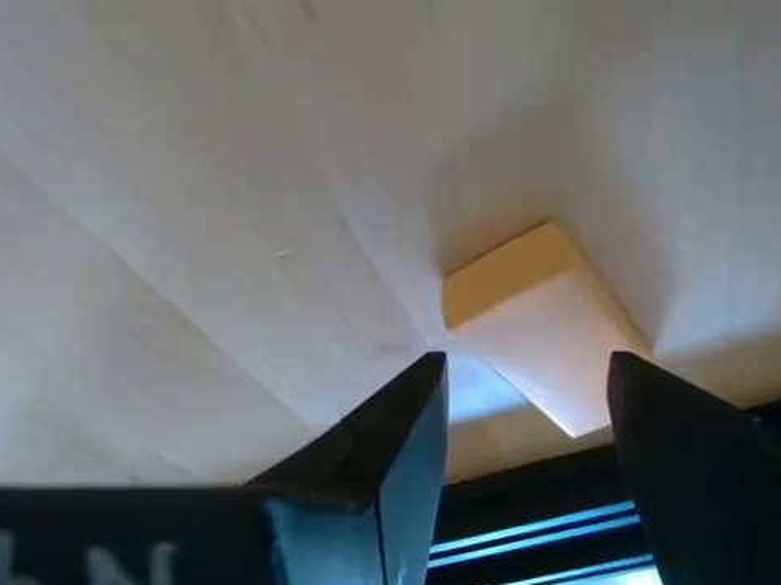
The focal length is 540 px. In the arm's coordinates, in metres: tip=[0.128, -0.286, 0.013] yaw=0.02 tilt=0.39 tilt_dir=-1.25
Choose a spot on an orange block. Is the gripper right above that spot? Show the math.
Orange block: at (522, 313)
Spot straight below the gripper: (508, 355)
Error right in the picture ~ 0.002 m
Error up in the picture ~ 0.011 m
Picture right, in the arm's axes = (cos(yaw), sin(yaw)) = (cos(0.02), sin(0.02)) = (1.000, 0.020)
Picture up, in the arm's axes = (-sin(yaw), cos(yaw)) = (-0.020, 1.000)
Move = error right * picture right + error up * picture up = 0.002 * (1.000, 0.020) + 0.011 * (-0.020, 1.000) = (0.002, 0.011) m
New position = tip + move = (0.128, -0.286) + (0.002, 0.011) = (0.130, -0.275) m
Length of the move = sqrt(0.002**2 + 0.011**2) = 0.011 m
Lined up (within 0.02 m)? 0.011 < 0.02, so yes
